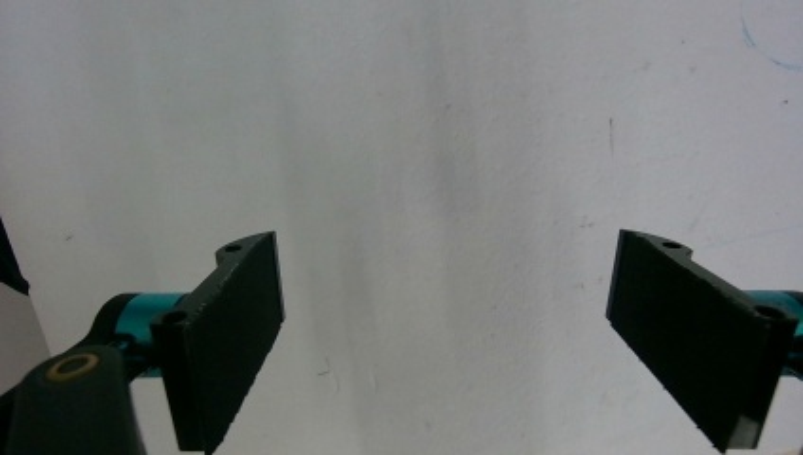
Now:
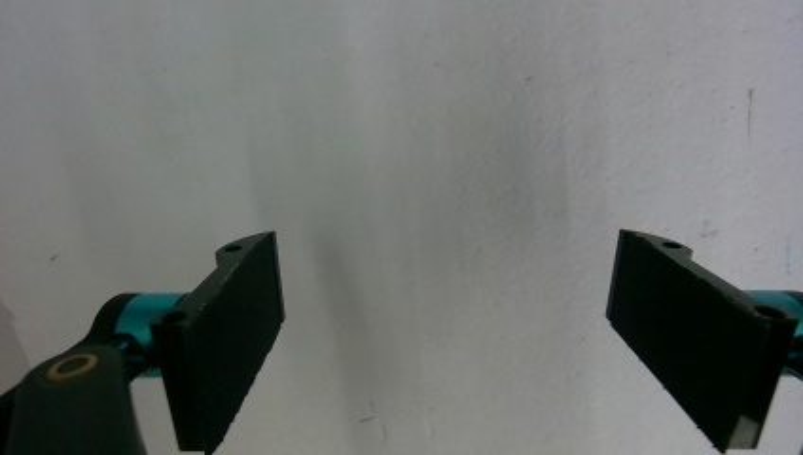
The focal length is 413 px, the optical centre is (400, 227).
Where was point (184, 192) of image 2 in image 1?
[180, 186]
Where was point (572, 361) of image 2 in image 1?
[487, 325]
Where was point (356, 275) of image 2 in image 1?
[316, 255]
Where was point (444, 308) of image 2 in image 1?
[385, 281]
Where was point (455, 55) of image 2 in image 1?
[393, 88]
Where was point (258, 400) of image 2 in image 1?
hidden
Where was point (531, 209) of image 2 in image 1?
[452, 204]
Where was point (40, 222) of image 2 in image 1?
[59, 209]
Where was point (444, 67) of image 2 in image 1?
[384, 96]
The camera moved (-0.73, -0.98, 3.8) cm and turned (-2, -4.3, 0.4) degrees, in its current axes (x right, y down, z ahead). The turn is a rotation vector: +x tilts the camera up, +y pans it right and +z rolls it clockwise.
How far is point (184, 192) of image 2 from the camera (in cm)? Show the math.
Match in image 1: (180, 186)
Lens distortion: small
Without the rotation = (180, 186) rotated by (2, 4.3, -0.4) degrees = (217, 175)
Disparity in x = 217 - 184 = 33 px
Pixels from centre = 217 - 400 = -183 px
Depth = (focal length * move right - pixels from centre * move ahead) / disparity = (413 * (-0.73) - (-183) * 3.8) / 33 = (-301.49 - (-695.4)) / 33 = 393.91 / 33 = 11.9 cm
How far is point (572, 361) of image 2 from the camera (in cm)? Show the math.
Match in image 1: (487, 325)
Lens distortion: small
Without the rotation = (487, 325) rotated by (2, 4.3, -0.4) degrees = (520, 311)
Disparity in x = 520 - 572 = -52 px
Pixels from centre = 520 - 400 = 120 px
Depth = (focal length * move right - pixels from centre * move ahead) / disparity = (413 * (-0.73) - 120 * 3.8) / (-52) = (-301.49 - 456) / (-52) = -757.49 / (-52) = 14.6 cm
